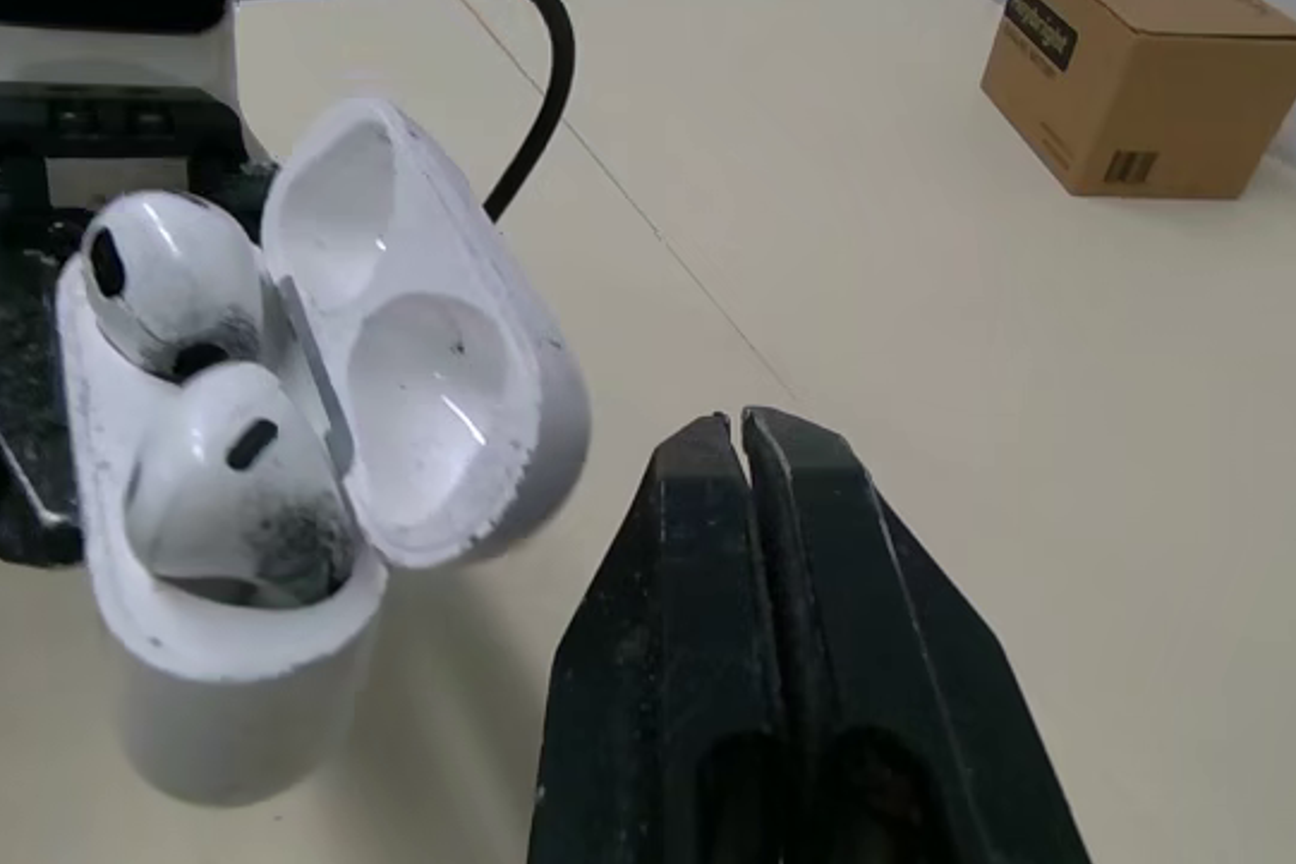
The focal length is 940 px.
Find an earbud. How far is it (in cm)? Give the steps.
Position in the image: (238, 515)
Opposite edges: (167, 411), (305, 604)
Size in the image = sqrt((305 - 167)^2 + (604 - 411)^2) = 237 px
Real size ≈ 1.9 cm
Depth = focal length * real size / size in the image = 940 * 1.9 / 237 = 7.5 cm
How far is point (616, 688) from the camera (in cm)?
6.3
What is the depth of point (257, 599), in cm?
7.3
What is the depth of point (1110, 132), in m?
0.460
